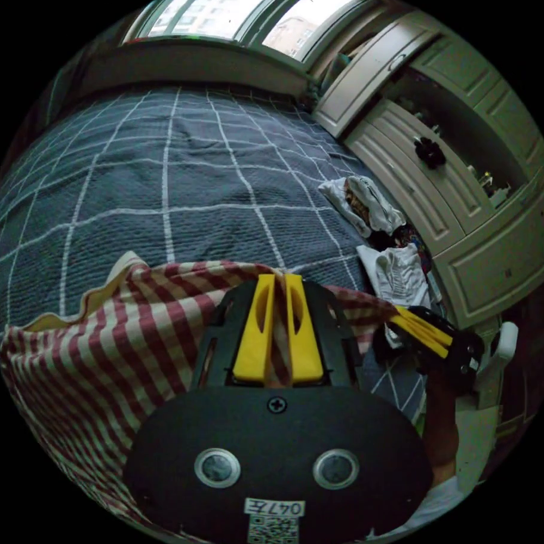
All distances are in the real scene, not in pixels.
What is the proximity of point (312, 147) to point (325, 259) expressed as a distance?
2.740 ft

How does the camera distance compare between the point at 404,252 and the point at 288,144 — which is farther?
the point at 288,144

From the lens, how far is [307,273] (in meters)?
0.414

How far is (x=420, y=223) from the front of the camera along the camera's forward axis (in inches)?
32.18

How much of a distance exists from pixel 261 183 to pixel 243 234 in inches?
9.11

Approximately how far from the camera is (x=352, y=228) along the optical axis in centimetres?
58.6

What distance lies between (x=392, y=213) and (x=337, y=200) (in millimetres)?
291

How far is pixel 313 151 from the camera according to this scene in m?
0.813

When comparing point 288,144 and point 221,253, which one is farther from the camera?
point 288,144

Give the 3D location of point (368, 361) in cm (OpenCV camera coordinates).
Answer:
(26.9, 25.1, 38.2)

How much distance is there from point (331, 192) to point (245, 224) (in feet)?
1.396

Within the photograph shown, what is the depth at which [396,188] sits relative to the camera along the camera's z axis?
885 mm

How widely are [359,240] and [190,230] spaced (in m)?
0.550

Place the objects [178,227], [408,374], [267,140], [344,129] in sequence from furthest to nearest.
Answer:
[344,129]
[267,140]
[408,374]
[178,227]

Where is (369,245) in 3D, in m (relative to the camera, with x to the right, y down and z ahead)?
(0.375, -0.106, 0.579)

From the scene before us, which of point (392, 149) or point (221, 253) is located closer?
point (221, 253)

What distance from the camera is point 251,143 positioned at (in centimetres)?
60.0

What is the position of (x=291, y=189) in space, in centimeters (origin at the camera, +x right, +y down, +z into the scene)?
(6.7, -28.9, 54.7)

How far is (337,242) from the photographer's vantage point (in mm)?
519

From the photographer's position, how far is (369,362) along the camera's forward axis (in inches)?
15.05

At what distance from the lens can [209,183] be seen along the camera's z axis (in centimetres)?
41.4

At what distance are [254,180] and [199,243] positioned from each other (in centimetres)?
30.1

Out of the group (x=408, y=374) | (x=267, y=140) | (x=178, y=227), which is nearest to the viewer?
(x=178, y=227)
